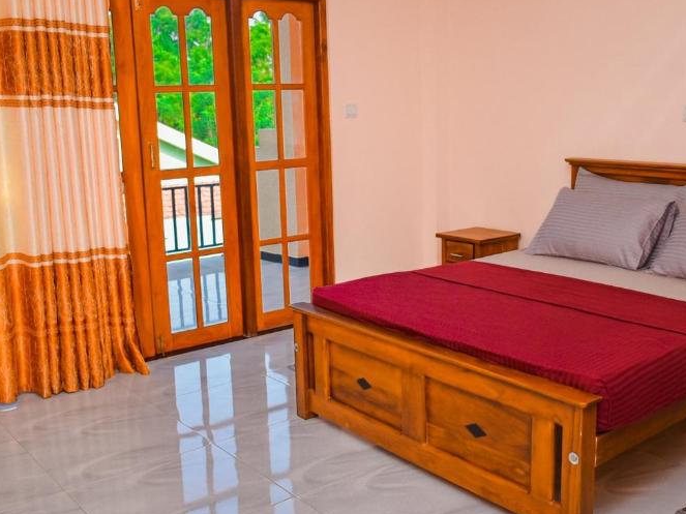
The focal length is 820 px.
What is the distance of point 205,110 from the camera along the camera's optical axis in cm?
440

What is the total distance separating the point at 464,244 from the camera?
15.9ft

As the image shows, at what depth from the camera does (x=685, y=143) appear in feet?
13.0

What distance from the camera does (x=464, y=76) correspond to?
16.7 ft

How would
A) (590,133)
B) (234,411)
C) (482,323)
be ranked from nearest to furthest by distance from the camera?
(482,323)
(234,411)
(590,133)

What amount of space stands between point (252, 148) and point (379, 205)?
984mm

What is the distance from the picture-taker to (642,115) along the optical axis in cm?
414

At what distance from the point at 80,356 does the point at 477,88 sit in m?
2.76

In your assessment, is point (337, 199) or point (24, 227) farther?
point (337, 199)

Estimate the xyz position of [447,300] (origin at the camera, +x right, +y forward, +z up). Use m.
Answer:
(0.42, 3.26, -0.17)

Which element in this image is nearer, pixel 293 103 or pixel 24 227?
pixel 24 227

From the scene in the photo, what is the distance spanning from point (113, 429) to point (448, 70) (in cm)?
301

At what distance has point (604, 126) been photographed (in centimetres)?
433

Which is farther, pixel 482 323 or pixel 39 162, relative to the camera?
pixel 39 162

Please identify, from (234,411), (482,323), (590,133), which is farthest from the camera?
(590,133)

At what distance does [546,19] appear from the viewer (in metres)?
4.55

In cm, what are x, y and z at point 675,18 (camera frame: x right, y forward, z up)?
(162, 392, 117)

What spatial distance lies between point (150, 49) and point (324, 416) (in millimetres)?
2044

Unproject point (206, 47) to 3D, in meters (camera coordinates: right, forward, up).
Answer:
(-0.71, 4.36, 1.10)

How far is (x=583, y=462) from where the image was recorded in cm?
235

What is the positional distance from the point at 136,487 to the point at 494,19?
3337 mm

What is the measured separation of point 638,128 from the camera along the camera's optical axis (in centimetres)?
416

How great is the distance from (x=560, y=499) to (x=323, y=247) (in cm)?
276
